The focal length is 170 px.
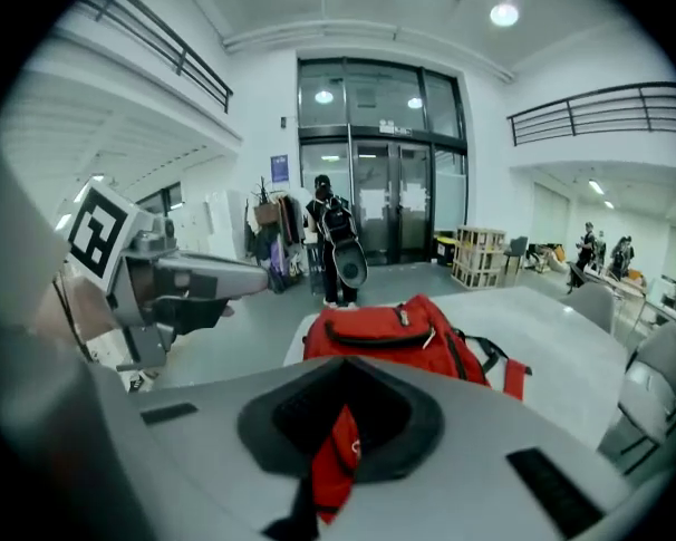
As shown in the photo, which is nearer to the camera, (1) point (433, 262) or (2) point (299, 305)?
(2) point (299, 305)

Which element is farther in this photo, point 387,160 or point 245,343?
point 387,160

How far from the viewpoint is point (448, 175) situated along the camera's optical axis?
280.2 centimetres

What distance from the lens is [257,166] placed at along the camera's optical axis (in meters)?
2.385

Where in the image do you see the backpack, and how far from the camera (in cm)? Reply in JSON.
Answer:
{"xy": [388, 324], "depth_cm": 29.3}

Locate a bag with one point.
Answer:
[337,252]

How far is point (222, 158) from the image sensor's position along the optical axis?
2294 millimetres

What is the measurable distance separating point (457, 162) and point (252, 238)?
419.3 cm

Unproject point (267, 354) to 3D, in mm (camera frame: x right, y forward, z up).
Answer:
(-649, 1382, -756)

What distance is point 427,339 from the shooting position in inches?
10.27

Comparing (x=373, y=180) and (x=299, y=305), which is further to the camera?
(x=373, y=180)

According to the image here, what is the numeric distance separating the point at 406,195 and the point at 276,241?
8.114ft

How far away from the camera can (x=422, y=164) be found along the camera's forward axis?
2726mm

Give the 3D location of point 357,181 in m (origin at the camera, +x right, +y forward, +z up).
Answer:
(0.341, 2.825, 1.608)

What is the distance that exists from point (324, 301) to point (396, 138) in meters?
3.117

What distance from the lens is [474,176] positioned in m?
2.530

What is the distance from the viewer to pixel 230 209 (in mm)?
2305

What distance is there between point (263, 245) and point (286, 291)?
75.1 centimetres

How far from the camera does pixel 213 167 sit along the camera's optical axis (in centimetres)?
232.2
